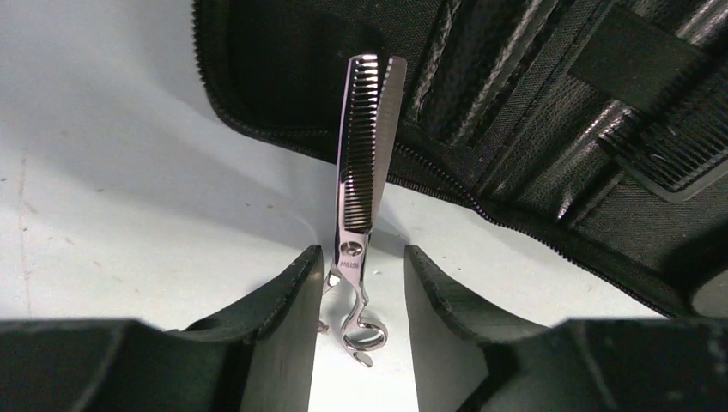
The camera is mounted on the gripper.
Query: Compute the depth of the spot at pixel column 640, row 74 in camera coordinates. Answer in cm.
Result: around 9.5 cm
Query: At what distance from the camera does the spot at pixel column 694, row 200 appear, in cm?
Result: around 10.9 cm
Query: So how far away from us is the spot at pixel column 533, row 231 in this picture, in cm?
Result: around 12.3 cm
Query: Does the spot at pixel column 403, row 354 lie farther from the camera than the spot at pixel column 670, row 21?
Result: yes
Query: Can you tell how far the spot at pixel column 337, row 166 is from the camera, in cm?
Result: around 10.9 cm
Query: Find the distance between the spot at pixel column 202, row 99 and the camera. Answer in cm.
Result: around 11.5 cm
